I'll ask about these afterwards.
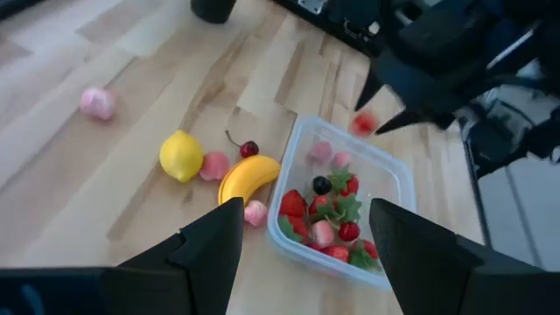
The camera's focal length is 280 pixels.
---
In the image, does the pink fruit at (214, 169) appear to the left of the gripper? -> Yes.
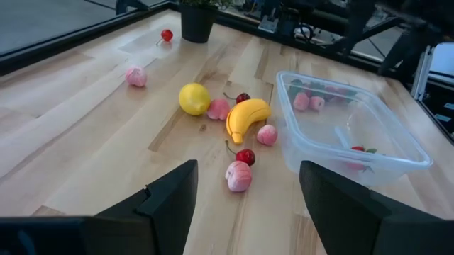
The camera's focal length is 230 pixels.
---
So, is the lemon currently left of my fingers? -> Yes.
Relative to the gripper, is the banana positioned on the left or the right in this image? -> Right.
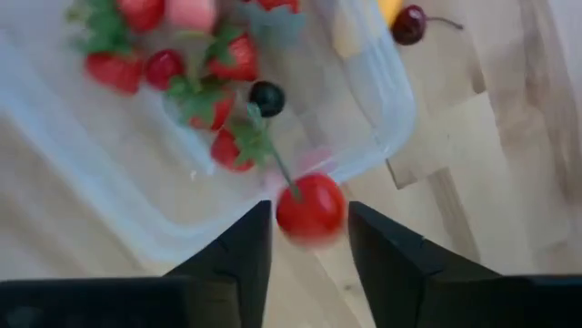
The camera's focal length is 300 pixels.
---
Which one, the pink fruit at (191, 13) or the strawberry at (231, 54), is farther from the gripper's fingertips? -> The pink fruit.
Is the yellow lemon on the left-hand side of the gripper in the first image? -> Yes.
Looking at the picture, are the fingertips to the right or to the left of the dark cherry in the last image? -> Right.
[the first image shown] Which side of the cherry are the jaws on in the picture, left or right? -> Right.
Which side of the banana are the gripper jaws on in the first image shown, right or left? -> Right.
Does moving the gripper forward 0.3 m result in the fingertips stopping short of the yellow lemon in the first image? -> No.
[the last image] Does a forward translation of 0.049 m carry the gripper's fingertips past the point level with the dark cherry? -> No.
